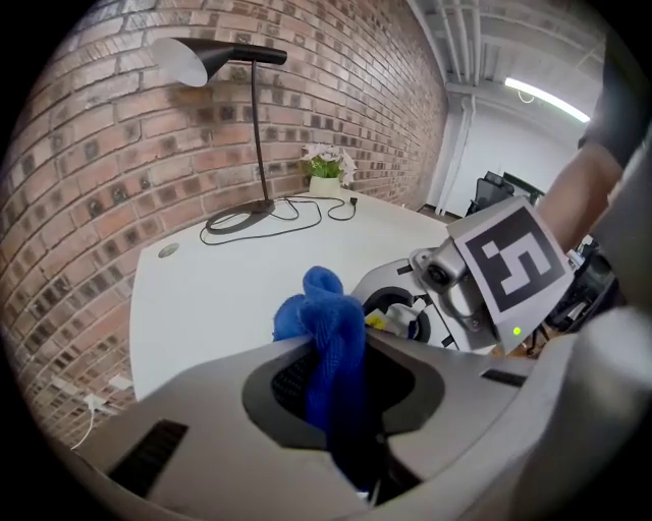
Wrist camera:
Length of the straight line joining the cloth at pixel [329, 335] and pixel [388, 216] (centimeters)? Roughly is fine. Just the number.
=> 47
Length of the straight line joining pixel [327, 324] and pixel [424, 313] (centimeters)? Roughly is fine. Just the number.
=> 8
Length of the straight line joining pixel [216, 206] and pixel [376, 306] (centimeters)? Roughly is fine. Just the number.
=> 51
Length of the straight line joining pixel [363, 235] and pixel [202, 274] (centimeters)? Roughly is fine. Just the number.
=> 34
